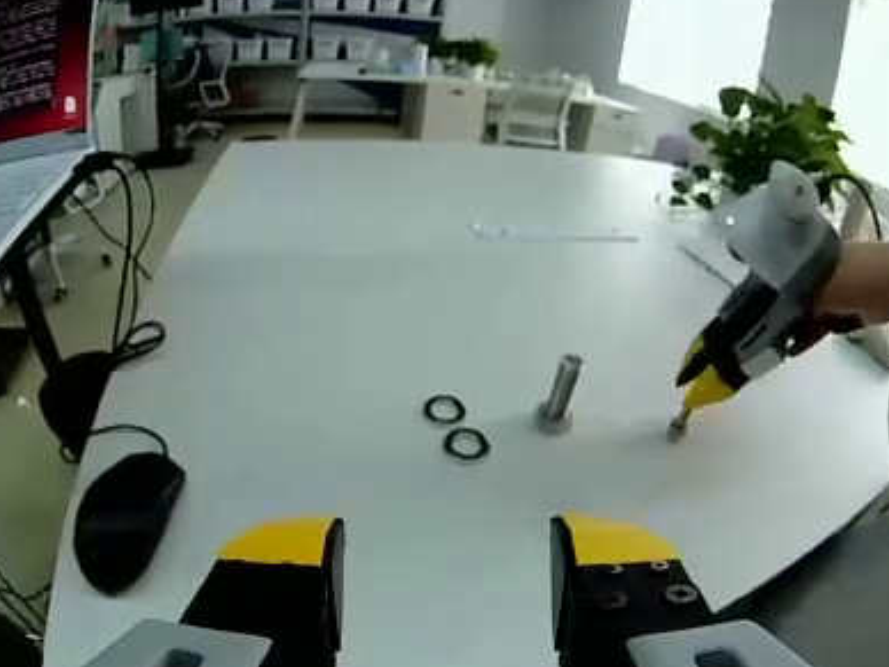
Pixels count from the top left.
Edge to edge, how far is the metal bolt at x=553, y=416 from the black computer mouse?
0.280 meters

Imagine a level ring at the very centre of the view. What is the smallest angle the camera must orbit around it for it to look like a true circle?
56 deg

